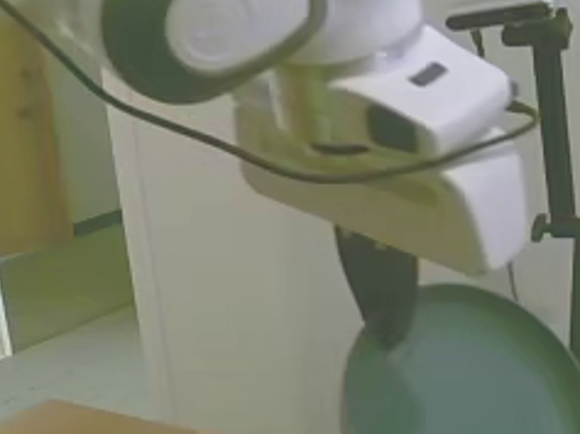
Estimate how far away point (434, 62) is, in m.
0.499
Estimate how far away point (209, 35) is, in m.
0.438
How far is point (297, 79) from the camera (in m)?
0.507
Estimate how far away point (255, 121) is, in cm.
60.2
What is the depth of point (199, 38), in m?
0.437
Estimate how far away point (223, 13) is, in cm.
43.5
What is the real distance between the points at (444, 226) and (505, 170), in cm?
4.4
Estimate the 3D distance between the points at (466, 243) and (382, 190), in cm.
5.8
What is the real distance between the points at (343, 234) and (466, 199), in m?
0.127
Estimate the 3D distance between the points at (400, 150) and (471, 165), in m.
0.037
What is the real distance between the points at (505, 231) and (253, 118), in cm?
17.5
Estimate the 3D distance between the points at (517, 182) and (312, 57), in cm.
12.6
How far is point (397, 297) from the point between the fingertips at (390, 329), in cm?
4.0
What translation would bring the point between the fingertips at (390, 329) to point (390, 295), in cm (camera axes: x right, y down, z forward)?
-0.9, -2.3, -4.1
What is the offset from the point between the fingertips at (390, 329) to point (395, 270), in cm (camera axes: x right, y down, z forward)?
-0.8, -3.8, -5.2
